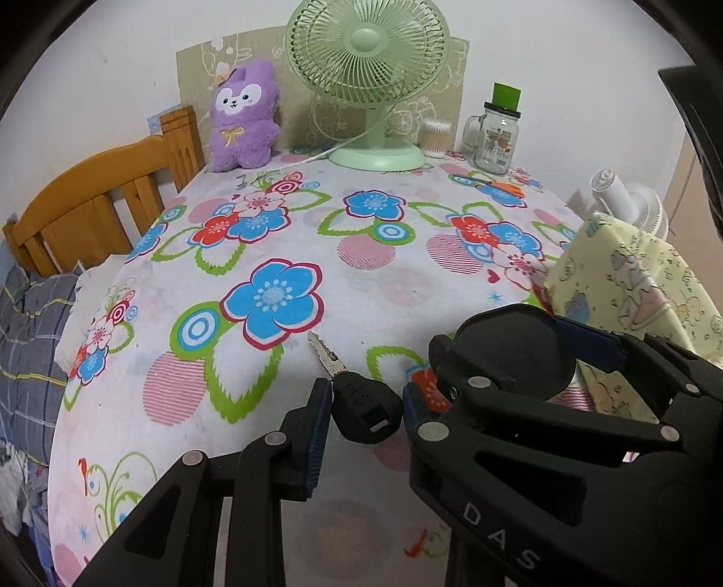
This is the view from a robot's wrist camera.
The spot at pixel (501, 193) is more remote from the camera than the flowered tablecloth at (362, 280) by 156 millimeters.
The image puts the spot at pixel (321, 486) at a depth of 127 millimeters.
The camera depth at the spot at pixel (260, 465) is 63 millimeters.
The camera sees the spot at pixel (354, 182) at a depth of 363 millimeters.
